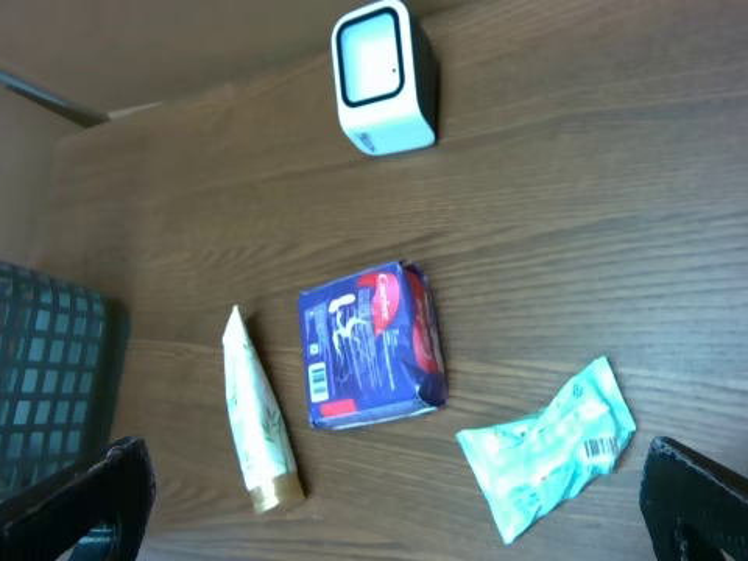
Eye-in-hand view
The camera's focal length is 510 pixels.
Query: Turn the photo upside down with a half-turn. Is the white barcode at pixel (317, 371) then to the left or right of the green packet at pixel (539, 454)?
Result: right
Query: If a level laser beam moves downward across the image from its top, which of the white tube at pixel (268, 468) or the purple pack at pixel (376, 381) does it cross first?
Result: the purple pack
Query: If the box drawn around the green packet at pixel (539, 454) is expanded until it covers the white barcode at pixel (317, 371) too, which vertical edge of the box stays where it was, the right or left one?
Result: right
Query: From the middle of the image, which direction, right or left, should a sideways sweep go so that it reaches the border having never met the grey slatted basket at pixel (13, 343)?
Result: right
